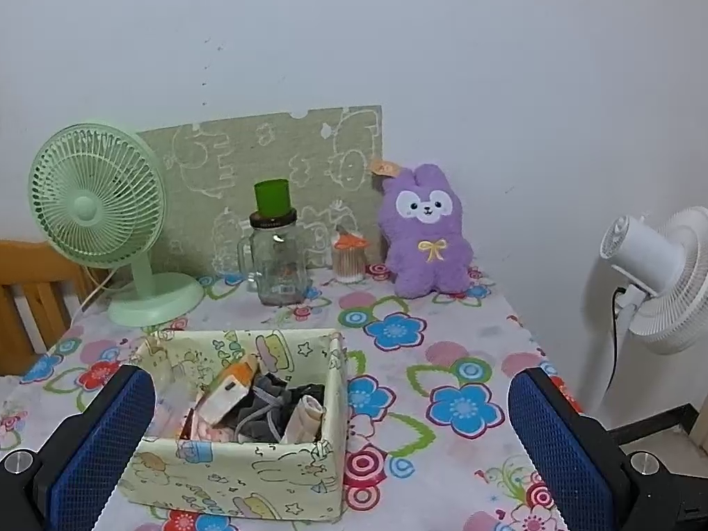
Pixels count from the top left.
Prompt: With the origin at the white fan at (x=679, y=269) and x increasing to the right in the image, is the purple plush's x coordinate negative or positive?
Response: negative

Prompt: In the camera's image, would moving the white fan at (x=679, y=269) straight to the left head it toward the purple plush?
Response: yes

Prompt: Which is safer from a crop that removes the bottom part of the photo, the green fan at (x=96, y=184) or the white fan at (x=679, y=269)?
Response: the green fan

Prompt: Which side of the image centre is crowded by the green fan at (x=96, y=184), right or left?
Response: left

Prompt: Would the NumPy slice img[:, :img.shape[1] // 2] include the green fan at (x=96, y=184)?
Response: yes

